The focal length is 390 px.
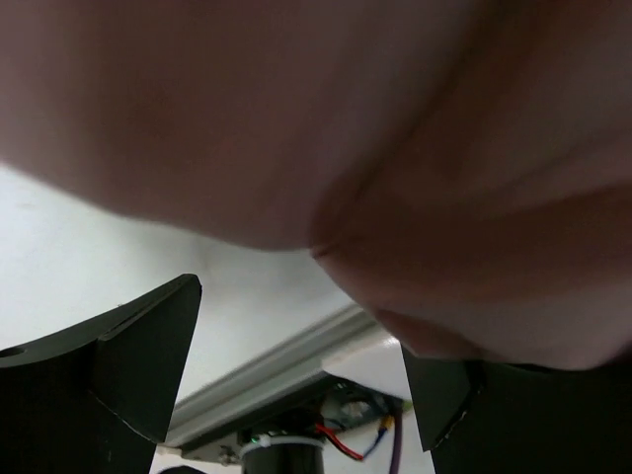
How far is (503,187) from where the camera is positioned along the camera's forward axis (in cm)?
10.7

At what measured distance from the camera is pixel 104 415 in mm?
84

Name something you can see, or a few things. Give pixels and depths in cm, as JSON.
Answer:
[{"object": "blurred trousers", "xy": [395, 147], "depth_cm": 12.9}]

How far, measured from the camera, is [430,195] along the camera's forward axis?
0.120 meters

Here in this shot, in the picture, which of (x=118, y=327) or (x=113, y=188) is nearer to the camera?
(x=118, y=327)

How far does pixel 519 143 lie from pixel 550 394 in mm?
76

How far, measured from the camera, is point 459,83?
0.115 m

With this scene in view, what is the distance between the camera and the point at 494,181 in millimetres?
109

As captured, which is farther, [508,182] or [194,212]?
[194,212]

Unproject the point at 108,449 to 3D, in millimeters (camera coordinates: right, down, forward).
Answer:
(-45, 47, 86)

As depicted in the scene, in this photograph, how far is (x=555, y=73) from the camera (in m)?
0.101

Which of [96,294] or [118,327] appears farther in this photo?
[96,294]

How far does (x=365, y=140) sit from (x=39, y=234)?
0.396 ft

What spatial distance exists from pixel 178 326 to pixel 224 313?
2.29 inches

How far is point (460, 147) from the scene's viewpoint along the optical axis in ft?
0.377

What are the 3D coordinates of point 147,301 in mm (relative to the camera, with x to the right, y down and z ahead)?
(-47, 18, 112)

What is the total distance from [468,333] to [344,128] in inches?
2.95

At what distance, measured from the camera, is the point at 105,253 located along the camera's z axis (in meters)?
0.148
